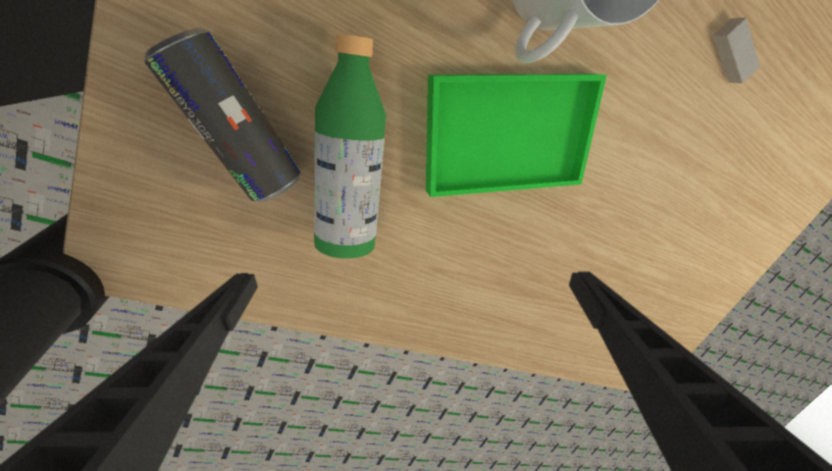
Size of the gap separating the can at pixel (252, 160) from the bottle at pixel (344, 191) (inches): 0.5 inches
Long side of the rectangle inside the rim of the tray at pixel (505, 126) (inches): 7.0 inches
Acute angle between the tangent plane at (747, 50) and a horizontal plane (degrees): 0 degrees
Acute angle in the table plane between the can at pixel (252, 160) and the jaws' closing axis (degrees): 66 degrees
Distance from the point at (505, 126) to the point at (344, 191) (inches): 7.6 inches
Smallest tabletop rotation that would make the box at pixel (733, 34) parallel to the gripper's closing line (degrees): 45 degrees
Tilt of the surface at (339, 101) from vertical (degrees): 54 degrees
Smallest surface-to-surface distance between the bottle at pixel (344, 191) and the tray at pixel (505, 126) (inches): 1.9 inches
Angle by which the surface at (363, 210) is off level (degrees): 25 degrees
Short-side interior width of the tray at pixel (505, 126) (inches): 4.3 inches
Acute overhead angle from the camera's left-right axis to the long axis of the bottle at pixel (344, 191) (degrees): 82 degrees
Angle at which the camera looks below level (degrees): 59 degrees
